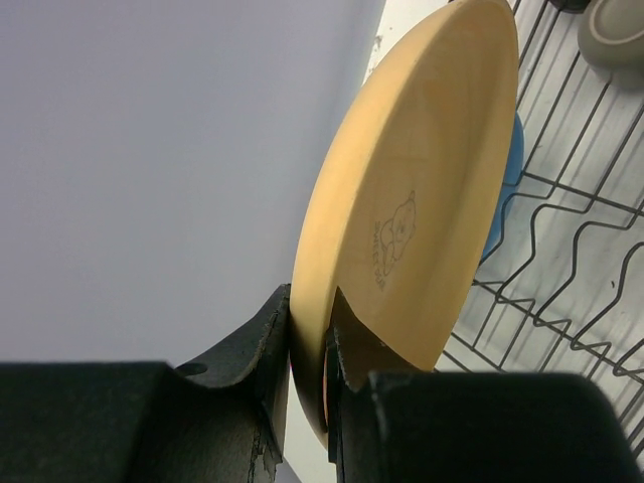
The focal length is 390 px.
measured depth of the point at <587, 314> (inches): 12.7
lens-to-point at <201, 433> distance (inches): 1.7
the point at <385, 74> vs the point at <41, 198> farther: point at <41, 198>
